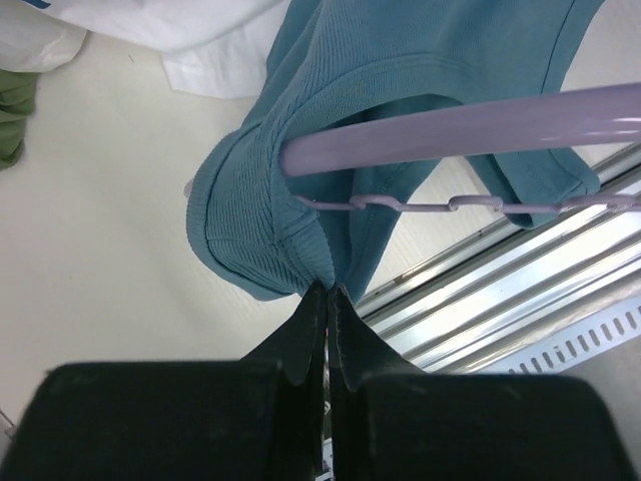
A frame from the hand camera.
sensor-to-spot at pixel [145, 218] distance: 35.0 centimetres
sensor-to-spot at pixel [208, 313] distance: 37.1 centimetres
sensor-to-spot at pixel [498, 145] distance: 9.4 centimetres
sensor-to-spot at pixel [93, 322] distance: 38.3 centimetres
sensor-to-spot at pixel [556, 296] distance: 34.0 centimetres
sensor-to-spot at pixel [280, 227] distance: 13.4 centimetres
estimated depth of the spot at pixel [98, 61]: 31.7 centimetres
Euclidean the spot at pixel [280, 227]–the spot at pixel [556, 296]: 30.4 centimetres
